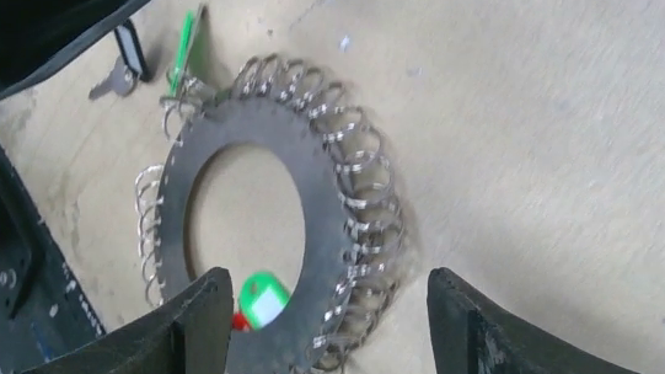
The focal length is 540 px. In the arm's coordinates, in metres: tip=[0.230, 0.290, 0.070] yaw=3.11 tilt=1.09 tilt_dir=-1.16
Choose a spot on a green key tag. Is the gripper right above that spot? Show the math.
Green key tag: pixel (262, 294)
Spot straight below the gripper: (432, 270)
Error right in the image ≈ -0.087 m
Error up in the image ≈ -0.015 m
Image right, in the arm's axes = (cos(yaw), sin(yaw)) = (cos(3.11), sin(3.11)) = (-1.000, 0.032)
Image up, in the arm's axes = (-sin(yaw), cos(yaw)) = (-0.032, -1.000)
Move = error right * image right + error up * image up = -0.087 * (-1.000, 0.032) + (-0.015) * (-0.032, -1.000) = (0.087, 0.012) m
Goal = tip + move = (0.230, 0.290) + (0.087, 0.012) = (0.317, 0.302) m
Distance to move = sqrt(0.087^2 + 0.012^2) = 0.088 m
Lined up (within 0.02 m)? 0.088 >= 0.02, so no
